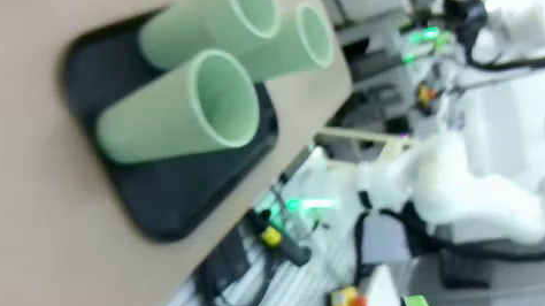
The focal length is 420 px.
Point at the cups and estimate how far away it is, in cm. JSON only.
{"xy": [190, 108], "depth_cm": 33.4}
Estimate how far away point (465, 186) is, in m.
0.77
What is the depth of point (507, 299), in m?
2.86
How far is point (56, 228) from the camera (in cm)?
37.8
